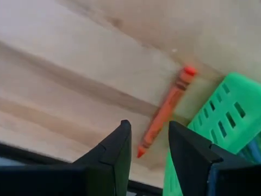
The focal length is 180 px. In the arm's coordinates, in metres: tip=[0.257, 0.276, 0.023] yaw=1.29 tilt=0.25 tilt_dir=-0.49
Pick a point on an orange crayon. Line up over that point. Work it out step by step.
Orange crayon: pixel (166, 110)
Where the gripper would land: (152, 101)
Offset right in the image ≈ 0.011 m
Offset up in the image ≈ -0.006 m
Image right, in the arm's axes = (cos(yaw), sin(yaw)) = (cos(1.29), sin(1.29)) = (0.277, 0.961)
Image up, in the arm's axes = (-sin(yaw), cos(yaw)) = (-0.961, 0.277)
Move = offset right * image right + offset up * image up = 0.011 * (0.277, 0.961) + (-0.006) * (-0.961, 0.277) = (0.009, 0.009) m
Target = tip + move = (0.257, 0.276) + (0.009, 0.009) = (0.266, 0.285) m
Length of the move = sqrt(0.009^2 + 0.009^2) = 0.013 m
Lined up to begin with (within 0.02 m)? 0.013 < 0.02, so yes
